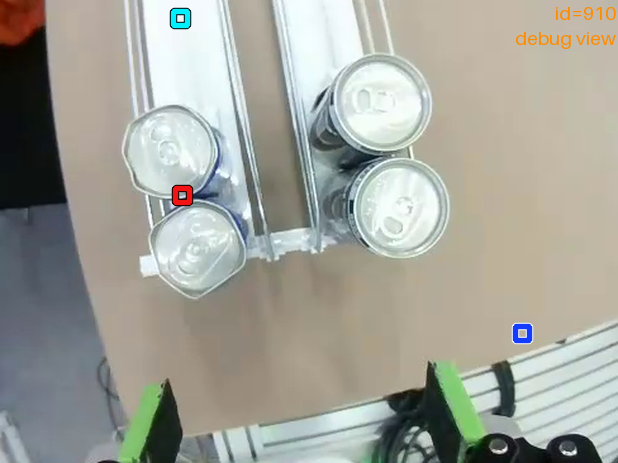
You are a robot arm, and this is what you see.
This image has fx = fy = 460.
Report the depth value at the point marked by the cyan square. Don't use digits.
Three hundred fifty-seven millimetres
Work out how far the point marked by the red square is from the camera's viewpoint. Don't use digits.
Two hundred thirty-four millimetres
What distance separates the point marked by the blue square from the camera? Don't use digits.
Four hundred fourteen millimetres
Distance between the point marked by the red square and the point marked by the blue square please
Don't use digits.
Three hundred fifty-three millimetres
